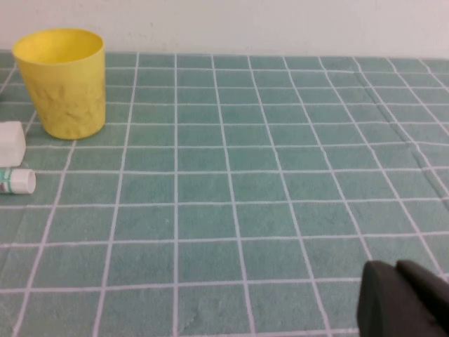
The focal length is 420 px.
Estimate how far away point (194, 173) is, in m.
0.40
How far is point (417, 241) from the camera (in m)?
0.35
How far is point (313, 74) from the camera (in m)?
0.57
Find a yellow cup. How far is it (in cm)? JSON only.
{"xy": [62, 83], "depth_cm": 36.9}
